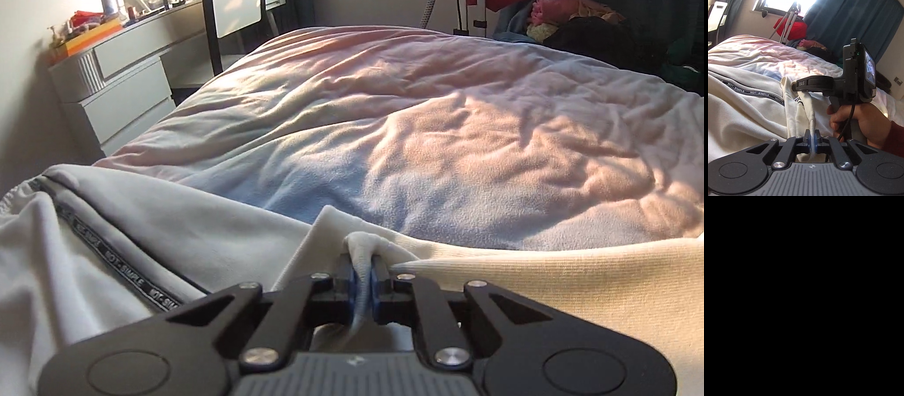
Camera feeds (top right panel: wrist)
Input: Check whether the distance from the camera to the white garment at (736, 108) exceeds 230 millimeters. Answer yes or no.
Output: No.
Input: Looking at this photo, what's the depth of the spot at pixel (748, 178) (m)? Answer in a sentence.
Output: Looking through the camera, the spot at pixel (748, 178) is about 0.042 meters away.
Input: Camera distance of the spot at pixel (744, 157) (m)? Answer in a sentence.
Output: Along the camera's viewing axis, the spot at pixel (744, 157) is 0.060 meters out.
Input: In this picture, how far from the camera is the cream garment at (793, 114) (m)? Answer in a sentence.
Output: The cream garment at (793, 114) appears at a camera distance of 0.176 meters.
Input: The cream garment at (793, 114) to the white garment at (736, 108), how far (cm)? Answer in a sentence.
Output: The direct distance between the cream garment at (793, 114) and the white garment at (736, 108) works out to 9.3 centimeters.
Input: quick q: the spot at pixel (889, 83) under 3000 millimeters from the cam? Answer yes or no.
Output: Yes.
